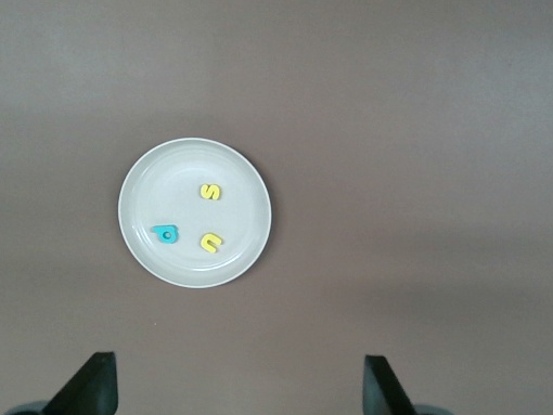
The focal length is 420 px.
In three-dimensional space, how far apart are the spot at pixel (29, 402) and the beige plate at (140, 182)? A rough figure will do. 389 mm
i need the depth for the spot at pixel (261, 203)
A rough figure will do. 545 mm
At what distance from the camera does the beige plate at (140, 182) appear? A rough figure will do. 545 mm
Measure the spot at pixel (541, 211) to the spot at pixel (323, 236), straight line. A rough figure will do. 292 mm
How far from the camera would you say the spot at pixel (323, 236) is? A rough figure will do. 569 mm
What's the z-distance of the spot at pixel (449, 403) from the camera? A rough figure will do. 611 mm
